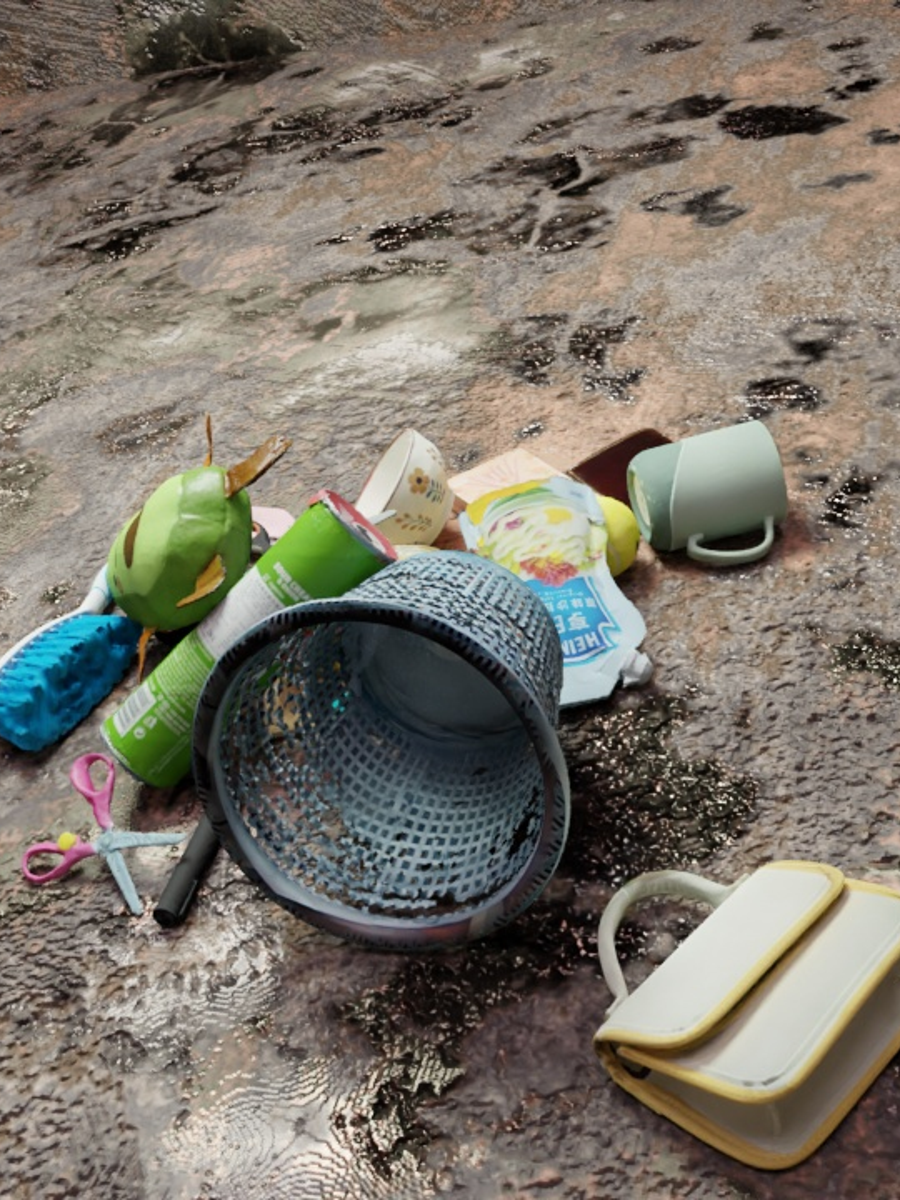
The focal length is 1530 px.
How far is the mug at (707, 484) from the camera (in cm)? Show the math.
Edge pixels: (627, 493), (787, 493)
Actual size across the line of sight ≈ 12.5 cm
Size in pixels = 787 − 627 = 160 px
Distance from the camera = focal length × actual size ÷ size in pixels = 1530 × 12.5 ÷ 160 = 119.5 cm
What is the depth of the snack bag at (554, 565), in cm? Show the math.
Edge pixels: (522, 483), (592, 702)
Actual size across the line of sight ≈ 16.8 cm
Size in pixels = √((592 − 522)² + (702 − 483)²) = 230 px
Distance from the camera = focal length × actual size ÷ size in pixels = 1530 × 16.8 ÷ 230 = 111.8 cm
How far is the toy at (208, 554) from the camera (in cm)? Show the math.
Edge pixels: (291, 442), (138, 640)
Actual size across the line of sight ≈ 19.0 cm
Size in pixels = √((291 − 138)² + (640 − 442)²) = 250 px
Distance from the camera = focal length × actual size ÷ size in pixels = 1530 × 19.0 ÷ 250 = 116.3 cm
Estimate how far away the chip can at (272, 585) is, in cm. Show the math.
Edge pixels: (363, 518), (124, 766)
Actual size across the line of sight ≈ 24.0 cm
Size in pixels = √((363 − 124)² + (766 − 518)²) = 344 px
Distance from the camera = focal length × actual size ÷ size in pixels = 1530 × 24.0 ÷ 344 = 106.7 cm
